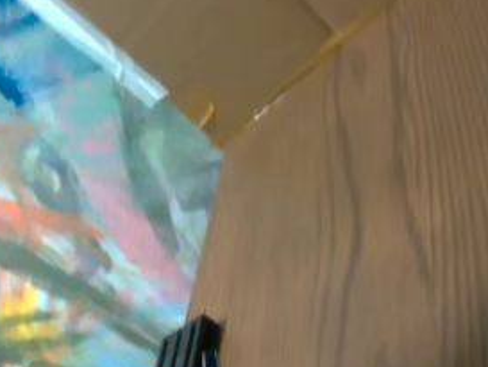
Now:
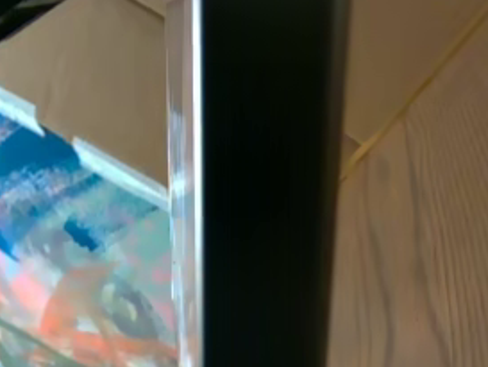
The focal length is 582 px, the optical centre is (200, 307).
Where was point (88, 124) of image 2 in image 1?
out of view
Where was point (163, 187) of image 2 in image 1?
[112, 43]
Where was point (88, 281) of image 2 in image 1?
[9, 141]
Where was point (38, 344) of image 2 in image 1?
out of view
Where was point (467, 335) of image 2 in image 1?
[450, 241]
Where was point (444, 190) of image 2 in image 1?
[432, 90]
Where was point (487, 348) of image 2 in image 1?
[472, 256]
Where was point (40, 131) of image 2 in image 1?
out of view
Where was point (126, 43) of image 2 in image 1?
out of view
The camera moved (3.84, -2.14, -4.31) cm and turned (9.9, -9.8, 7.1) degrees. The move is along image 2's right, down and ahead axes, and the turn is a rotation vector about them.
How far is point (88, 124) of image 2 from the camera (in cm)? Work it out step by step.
Same point in image 1: out of view, so can't triangulate
Depth ≈ 79.9 cm
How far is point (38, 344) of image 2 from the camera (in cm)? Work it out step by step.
Same point in image 1: out of view, so can't triangulate
Depth ≈ 114.6 cm
